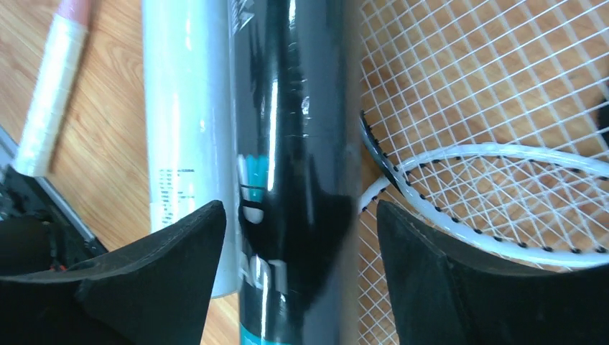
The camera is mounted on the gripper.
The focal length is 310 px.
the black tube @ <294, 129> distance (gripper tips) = 4 cm.
